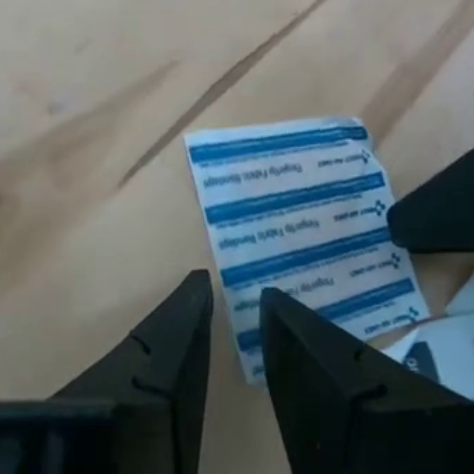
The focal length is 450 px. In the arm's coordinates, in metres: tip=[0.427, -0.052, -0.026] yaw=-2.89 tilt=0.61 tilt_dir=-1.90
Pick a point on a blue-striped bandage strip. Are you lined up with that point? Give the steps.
Blue-striped bandage strip: at (305, 243)
Where the gripper would land if lowered straight down: (230, 304)
Error right in the image ≈ 0.025 m
Error up in the image ≈ 0.015 m
Image right, in the arm's axes = (cos(yaw), sin(yaw)) = (cos(-2.89), sin(-2.89)) = (-0.969, -0.249)
Image up, in the arm's axes = (-sin(yaw), cos(yaw)) = (0.249, -0.969)
Move = error right × image right + error up × image up = 0.025 × (-0.969, -0.249) + 0.015 × (0.249, -0.969) = (-0.020, -0.021) m
Goal = tip + move = (0.427, -0.052) + (-0.020, -0.021) = (0.407, -0.073) m
Distance to move = √((-0.020)² + (-0.021)²) = 0.029 m
Lined up (within 0.02 m)? 0.029 ≥ 0.02, so no
